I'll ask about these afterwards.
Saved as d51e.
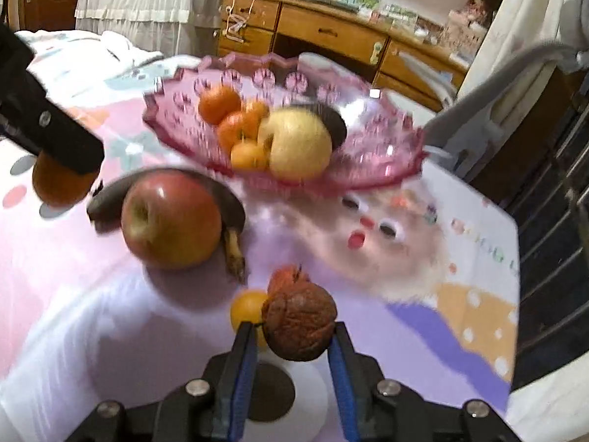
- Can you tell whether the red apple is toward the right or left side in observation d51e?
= left
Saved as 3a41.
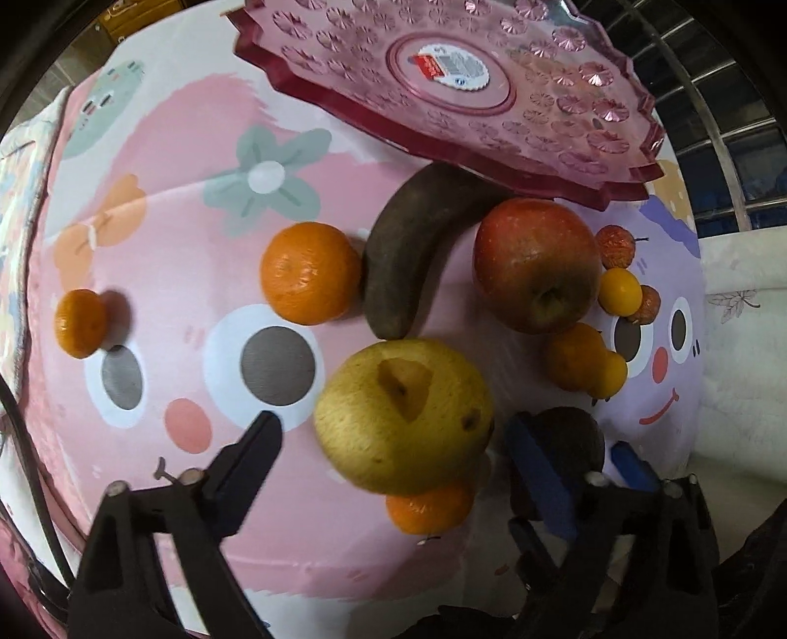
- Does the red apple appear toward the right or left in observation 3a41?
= right
